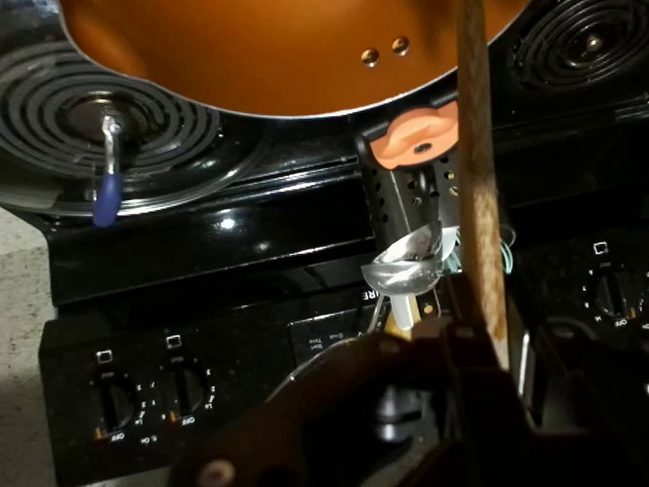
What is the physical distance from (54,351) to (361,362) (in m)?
0.570

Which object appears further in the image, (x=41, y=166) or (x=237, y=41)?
(x=41, y=166)

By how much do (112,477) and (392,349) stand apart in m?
0.549

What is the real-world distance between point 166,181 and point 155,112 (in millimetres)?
122

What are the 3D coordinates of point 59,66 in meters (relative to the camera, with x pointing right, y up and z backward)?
(-0.194, 0.131, -0.424)

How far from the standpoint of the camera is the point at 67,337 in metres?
0.606

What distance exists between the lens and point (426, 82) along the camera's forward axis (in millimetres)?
317

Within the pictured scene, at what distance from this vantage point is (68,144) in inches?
19.88

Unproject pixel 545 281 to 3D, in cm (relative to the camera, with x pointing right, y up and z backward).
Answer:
(24.2, -4.2, -56.4)

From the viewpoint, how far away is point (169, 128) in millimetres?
511

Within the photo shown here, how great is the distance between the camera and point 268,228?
2.102 ft

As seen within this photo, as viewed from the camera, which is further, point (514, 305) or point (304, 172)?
point (304, 172)

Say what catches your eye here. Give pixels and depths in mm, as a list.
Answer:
- pot [263, 52]: 330 mm
- stove [292, 212]: 643 mm

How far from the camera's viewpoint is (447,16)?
0.311 meters

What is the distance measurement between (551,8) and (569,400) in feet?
1.430

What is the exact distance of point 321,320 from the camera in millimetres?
577

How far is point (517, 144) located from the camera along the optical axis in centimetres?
63.0

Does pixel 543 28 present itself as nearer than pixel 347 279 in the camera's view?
Yes
